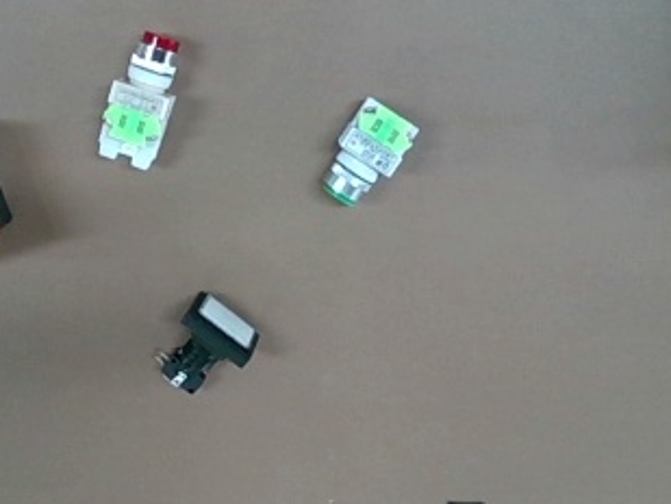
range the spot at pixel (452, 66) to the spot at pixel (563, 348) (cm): 20
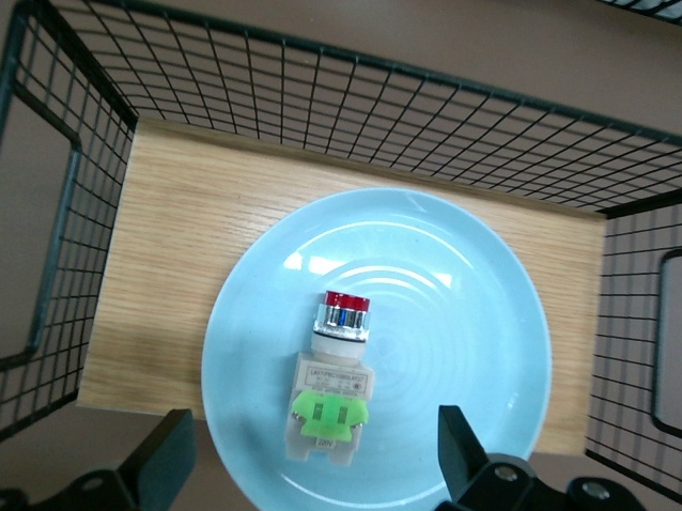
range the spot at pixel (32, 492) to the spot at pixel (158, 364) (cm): 25
